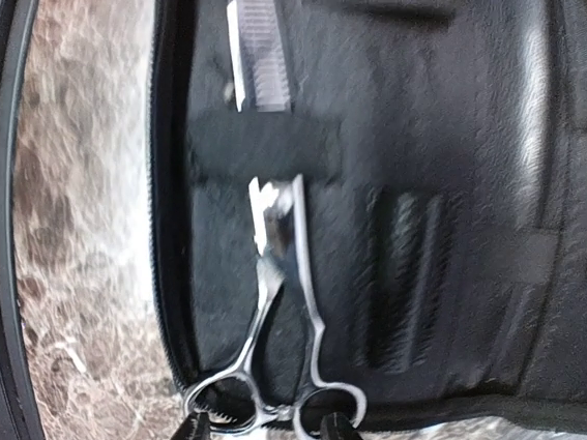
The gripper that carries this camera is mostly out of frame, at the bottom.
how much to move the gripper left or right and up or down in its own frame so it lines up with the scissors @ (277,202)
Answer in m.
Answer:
To line the gripper up with the scissors @ (277,202) in its own frame, it should move 0.003 m to the right and 0.059 m up.
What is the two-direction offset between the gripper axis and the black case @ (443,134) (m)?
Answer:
Move 0.047 m to the right and 0.079 m up.
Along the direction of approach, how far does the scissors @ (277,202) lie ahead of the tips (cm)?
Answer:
Something like 2.4 cm.
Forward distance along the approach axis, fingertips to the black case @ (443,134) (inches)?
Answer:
Estimated 1.0 in.
